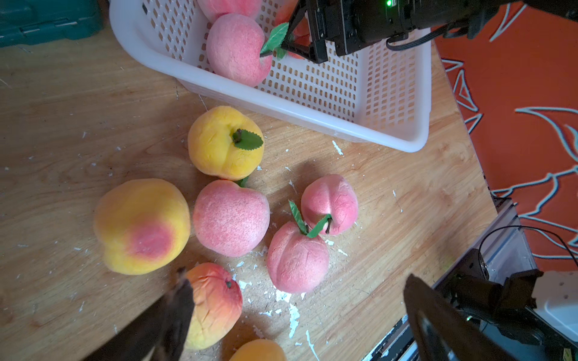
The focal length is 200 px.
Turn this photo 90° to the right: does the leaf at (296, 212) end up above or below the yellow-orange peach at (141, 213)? below
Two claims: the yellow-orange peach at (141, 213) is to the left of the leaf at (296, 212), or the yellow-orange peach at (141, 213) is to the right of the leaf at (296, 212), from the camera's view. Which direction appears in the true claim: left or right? left
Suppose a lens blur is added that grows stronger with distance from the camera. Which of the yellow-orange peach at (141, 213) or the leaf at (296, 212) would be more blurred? the leaf
